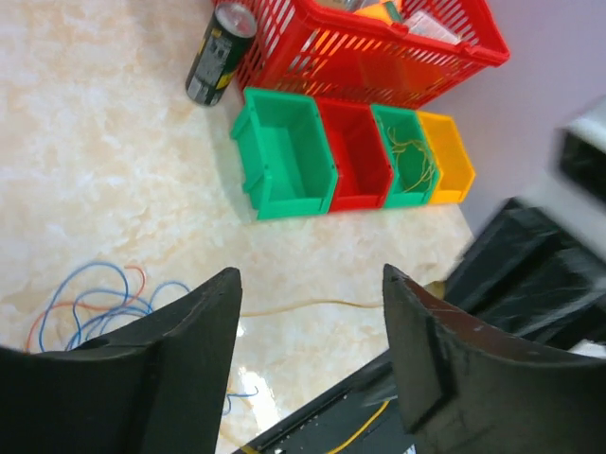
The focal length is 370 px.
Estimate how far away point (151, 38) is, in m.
0.56
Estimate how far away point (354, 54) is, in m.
0.51
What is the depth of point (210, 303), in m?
0.10
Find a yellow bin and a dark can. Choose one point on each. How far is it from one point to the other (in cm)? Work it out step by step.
Yellow bin: at (457, 174), depth ~ 77.7 cm
Dark can: at (232, 27), depth ~ 45.2 cm
Offset across the image ~ 43.0 cm
Depth offset = 77.7 - 45.2 = 32.5 cm
Total distance = sqrt(offset across the image**2 + depth offset**2) = sqrt(43.0**2 + 32.5**2) = 53.9 cm
